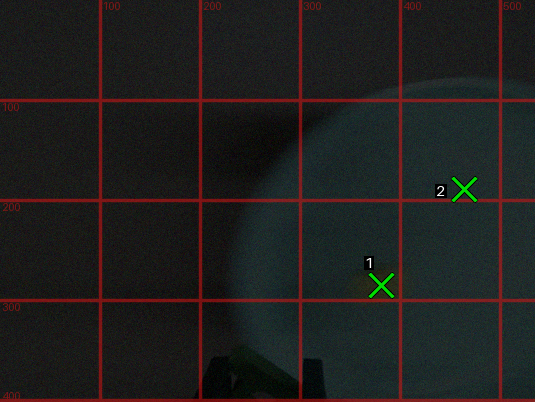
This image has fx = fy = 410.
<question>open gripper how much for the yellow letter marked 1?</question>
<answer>It's about 0.020 metres across.</answer>
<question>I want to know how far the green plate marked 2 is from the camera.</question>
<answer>About 0.213 metres from the camera.</answer>
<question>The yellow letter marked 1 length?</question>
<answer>Estimated 0.035 metres.</answer>
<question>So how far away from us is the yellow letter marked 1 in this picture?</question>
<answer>0.225 metres, roughly.</answer>
